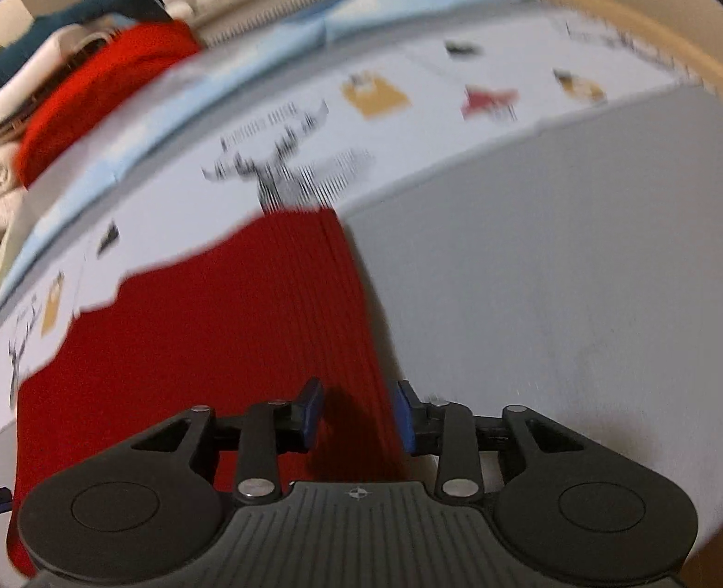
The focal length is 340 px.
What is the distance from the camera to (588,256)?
0.675ft

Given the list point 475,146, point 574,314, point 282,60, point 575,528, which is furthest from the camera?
point 282,60

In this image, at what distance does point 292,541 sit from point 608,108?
0.44 meters

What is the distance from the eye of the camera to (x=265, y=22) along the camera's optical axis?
80.4 cm

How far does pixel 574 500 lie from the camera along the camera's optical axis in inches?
1.85

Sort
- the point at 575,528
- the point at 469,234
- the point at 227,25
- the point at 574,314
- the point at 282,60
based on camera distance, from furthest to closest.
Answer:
the point at 227,25 → the point at 282,60 → the point at 469,234 → the point at 574,314 → the point at 575,528

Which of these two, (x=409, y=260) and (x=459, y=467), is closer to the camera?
(x=459, y=467)

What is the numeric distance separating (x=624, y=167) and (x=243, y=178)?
1.290ft

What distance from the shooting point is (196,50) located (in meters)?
0.59

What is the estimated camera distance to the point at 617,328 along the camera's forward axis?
0.18 m

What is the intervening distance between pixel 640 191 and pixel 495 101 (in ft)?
0.59

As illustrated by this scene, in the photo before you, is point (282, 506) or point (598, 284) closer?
point (282, 506)

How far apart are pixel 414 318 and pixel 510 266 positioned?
0.07 metres

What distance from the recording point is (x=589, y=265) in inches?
7.97

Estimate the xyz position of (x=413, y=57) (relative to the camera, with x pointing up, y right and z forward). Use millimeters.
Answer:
(341, 75, 412)

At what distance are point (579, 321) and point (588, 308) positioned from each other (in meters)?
0.01

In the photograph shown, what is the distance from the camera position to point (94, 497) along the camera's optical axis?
0.04 metres

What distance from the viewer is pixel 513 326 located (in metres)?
0.20

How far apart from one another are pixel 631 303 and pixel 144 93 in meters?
0.89

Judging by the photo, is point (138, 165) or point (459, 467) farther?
point (138, 165)

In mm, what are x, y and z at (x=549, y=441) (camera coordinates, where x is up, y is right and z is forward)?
(-37, 49, 74)

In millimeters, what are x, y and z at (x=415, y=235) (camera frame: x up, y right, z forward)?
(44, 40, 254)

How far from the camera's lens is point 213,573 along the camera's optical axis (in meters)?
0.03
